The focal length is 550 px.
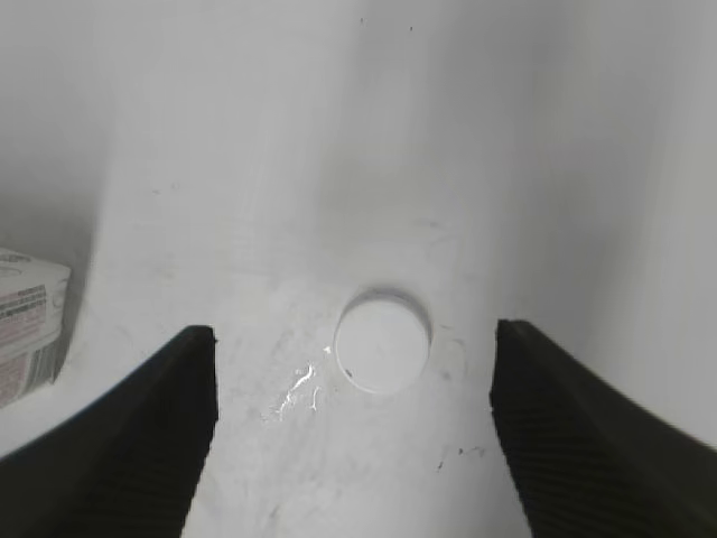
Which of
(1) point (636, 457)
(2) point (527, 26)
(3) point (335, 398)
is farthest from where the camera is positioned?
(3) point (335, 398)

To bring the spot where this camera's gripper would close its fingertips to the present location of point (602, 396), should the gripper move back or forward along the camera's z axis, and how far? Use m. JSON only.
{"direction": "back", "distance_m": 0.034}

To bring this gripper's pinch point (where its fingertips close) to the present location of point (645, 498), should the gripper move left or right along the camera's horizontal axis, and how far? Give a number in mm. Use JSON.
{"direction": "right", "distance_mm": 34}

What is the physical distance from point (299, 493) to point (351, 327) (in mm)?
77

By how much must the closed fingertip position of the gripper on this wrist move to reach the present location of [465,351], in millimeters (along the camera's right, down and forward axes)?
(44, 17, 106)

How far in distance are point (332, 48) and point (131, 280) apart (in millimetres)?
128

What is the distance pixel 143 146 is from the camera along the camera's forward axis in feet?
0.749

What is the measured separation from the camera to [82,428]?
0.079m

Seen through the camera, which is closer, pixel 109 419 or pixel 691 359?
pixel 109 419

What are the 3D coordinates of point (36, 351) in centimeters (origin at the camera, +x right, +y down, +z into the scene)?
(-12.6, 4.0, 21.6)

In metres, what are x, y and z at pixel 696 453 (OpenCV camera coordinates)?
(0.044, 0.027, 0.072)

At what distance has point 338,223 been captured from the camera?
225mm

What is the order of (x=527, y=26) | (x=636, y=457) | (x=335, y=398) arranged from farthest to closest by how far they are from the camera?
1. (x=335, y=398)
2. (x=527, y=26)
3. (x=636, y=457)

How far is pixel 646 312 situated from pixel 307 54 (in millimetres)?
169

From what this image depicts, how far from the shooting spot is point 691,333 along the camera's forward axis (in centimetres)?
21.9

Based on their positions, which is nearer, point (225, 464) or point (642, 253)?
point (642, 253)

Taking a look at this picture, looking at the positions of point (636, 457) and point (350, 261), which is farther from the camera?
point (350, 261)

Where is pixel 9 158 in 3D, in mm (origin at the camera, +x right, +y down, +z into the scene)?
(-148, -38, 234)

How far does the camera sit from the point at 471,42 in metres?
0.214

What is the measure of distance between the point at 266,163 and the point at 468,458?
0.149 metres

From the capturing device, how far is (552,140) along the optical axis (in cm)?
21.5

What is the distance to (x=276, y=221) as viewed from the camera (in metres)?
0.227

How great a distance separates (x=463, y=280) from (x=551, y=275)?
0.035m

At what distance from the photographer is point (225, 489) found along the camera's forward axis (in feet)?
0.791

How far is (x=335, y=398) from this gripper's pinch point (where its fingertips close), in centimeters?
11.9

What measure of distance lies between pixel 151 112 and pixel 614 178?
7.35 inches

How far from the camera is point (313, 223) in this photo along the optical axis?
0.226 metres
